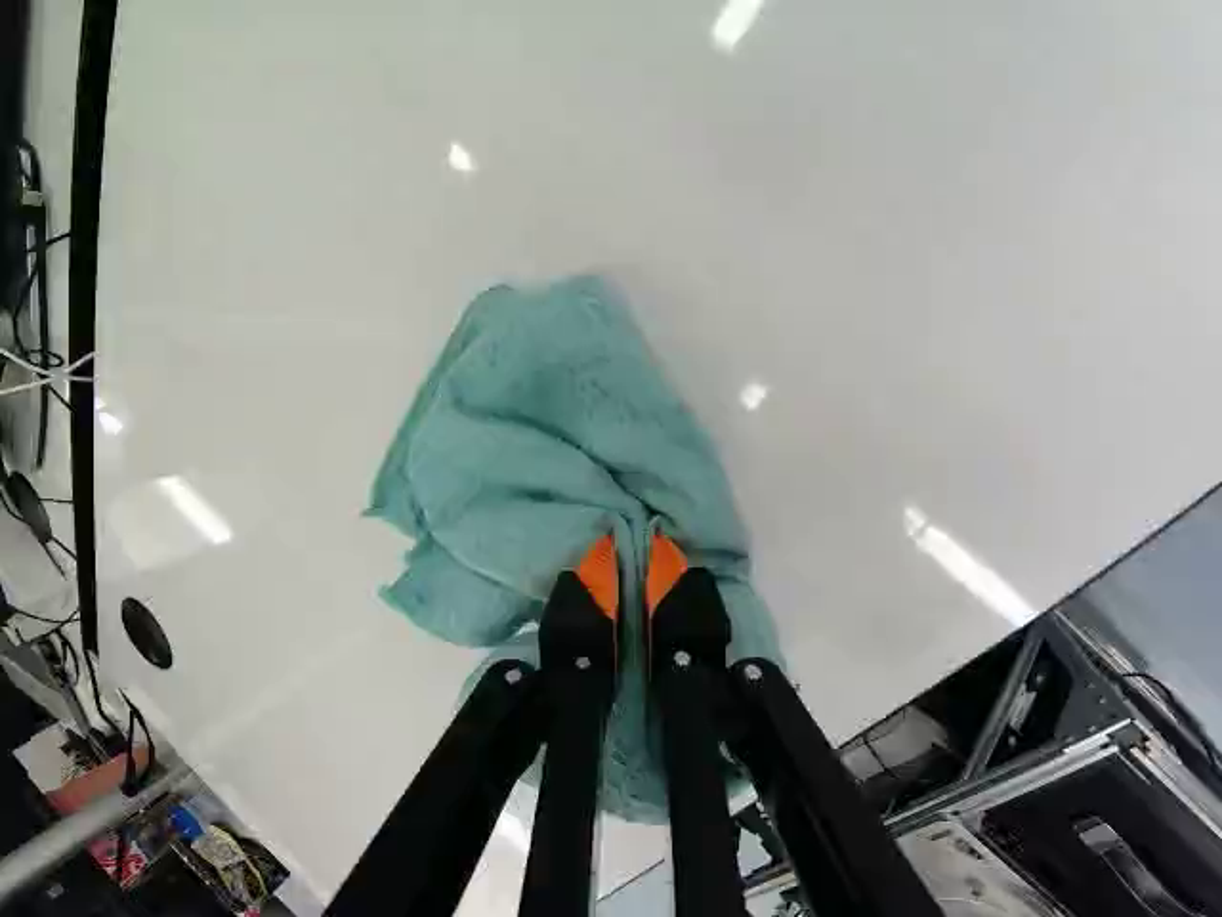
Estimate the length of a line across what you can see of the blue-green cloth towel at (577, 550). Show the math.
True span ≈ 12.9 cm
Edges: (486, 647), (698, 424)
Span in pixels = sqrt((698 - 486)^2 + (647 - 424)^2) = 308 px
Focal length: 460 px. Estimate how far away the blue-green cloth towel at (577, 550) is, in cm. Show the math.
Distance from the camera = focal length * true span / span in pixels = 460 * 12.9 / 308 = 19.3 cm
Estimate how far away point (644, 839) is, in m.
0.29
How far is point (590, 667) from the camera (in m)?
0.12
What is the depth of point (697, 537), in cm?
18.5
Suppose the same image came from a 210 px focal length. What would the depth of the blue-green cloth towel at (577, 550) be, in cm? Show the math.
Distance from the camera = focal length * true span / span in pixels = 210 * 12.9 / 308 = 8.8 cm
